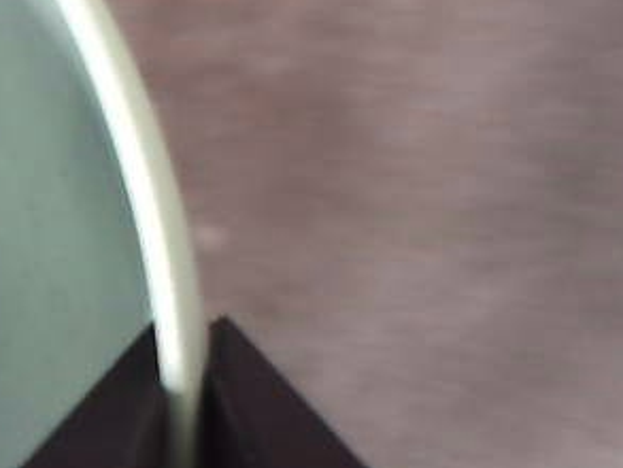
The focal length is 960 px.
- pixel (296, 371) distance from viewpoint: 24.6 centimetres
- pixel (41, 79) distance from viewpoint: 13.7 centimetres
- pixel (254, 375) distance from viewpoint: 10.6 centimetres
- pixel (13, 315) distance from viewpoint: 14.3 centimetres
